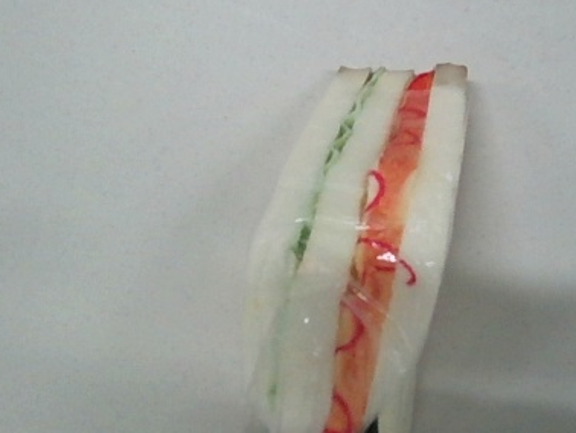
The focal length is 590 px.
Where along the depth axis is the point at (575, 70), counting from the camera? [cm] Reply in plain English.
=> The scene depth at the point at (575, 70) is 19.8 cm.
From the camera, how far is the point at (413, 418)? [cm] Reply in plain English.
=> The distance from the camera to the point at (413, 418) comes out to 22.1 cm.
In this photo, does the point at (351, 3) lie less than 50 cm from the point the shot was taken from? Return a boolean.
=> True
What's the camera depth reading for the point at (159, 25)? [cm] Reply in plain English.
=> In camera coordinates, the point at (159, 25) has a depth of 23.1 cm.
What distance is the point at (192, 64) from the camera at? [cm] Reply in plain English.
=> In this image, the depth of the point at (192, 64) is roughly 22.9 cm.
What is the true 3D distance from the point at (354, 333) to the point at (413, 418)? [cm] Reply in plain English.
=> The 3D distance between the point at (354, 333) and the point at (413, 418) comes to 10.7 cm.
